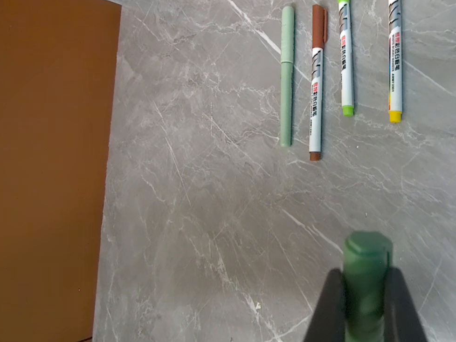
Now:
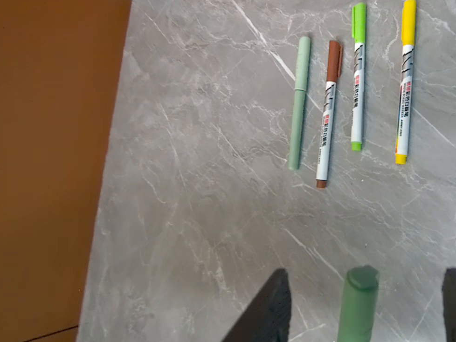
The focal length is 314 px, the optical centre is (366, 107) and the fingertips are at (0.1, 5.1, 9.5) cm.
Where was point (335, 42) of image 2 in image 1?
[318, 6]
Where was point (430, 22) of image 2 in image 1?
out of view
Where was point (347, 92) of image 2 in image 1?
[335, 57]
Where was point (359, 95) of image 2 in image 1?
[347, 56]
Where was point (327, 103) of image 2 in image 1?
[314, 71]
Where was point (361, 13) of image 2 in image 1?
out of view
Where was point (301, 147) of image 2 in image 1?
[293, 122]
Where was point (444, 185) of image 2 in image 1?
[444, 138]
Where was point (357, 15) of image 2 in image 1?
out of view
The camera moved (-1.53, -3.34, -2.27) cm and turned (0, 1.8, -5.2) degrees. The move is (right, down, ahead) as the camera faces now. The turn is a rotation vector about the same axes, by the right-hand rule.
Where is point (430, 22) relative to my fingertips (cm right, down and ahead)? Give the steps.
Same point in image 1: out of view, so can't triangulate
Estimated depth ≈ 28.9 cm
Right of the camera ≈ 5.9 cm
Down from the camera ≈ -7.3 cm
From the fingertips = (right, down, depth) - fingertips = (5.9, -7.3, 28.9) - (0.1, 5.1, 9.5) = (5.8, -12.4, 19.4) cm
Between the fingers? no
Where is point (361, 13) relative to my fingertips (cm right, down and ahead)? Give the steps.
Same point in image 1: out of view, so can't triangulate
Estimated depth ≈ 32.1 cm
Right of the camera ≈ -0.5 cm
Down from the camera ≈ -8.9 cm
From the fingertips = (right, down, depth) - fingertips = (-0.5, -8.9, 32.1) - (0.1, 5.1, 9.5) = (-0.6, -14.0, 22.6) cm
Between the fingers? no
